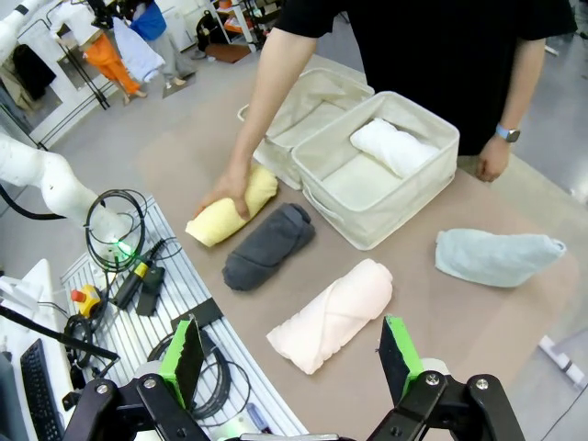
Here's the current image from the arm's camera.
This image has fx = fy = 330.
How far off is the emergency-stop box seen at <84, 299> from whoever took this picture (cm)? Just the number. 86.5
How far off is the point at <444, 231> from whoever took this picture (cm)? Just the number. 59.0
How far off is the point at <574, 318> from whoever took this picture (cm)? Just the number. 115.2
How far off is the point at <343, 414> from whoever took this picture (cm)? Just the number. 49.3
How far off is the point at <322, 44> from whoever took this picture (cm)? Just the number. 282.8
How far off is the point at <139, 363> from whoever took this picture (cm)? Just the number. 79.0
